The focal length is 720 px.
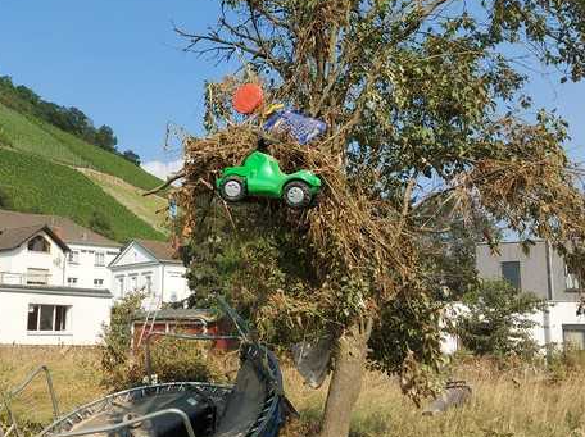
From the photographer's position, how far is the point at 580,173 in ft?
23.3

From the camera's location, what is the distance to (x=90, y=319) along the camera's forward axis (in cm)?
3435

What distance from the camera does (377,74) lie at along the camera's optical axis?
22.0 feet

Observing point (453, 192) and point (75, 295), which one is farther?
point (75, 295)

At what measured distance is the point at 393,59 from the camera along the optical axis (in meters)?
6.94

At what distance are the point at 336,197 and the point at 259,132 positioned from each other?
88cm

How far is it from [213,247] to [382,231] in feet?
5.41

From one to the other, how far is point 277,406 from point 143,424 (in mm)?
1787

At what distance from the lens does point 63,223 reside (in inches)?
2664

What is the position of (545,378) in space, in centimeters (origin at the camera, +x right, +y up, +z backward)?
(619, -396, -1885)

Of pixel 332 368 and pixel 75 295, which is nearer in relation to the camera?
pixel 332 368

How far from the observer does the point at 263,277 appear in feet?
22.1

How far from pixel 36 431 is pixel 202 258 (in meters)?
4.42

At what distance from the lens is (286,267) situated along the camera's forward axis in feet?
22.8

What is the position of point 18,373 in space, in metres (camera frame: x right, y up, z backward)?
(-6.75, -3.84, -17.19)

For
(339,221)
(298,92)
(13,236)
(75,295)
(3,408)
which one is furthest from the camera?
(13,236)

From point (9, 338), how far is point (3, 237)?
26.6m

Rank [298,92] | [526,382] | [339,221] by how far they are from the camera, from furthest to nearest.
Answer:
[526,382], [298,92], [339,221]

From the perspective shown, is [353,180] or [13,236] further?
[13,236]

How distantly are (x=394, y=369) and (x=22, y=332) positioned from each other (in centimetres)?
2818

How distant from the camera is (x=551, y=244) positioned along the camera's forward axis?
724cm

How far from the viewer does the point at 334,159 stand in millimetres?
6795

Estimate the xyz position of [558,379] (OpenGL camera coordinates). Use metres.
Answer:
(6.37, -3.91, -18.49)
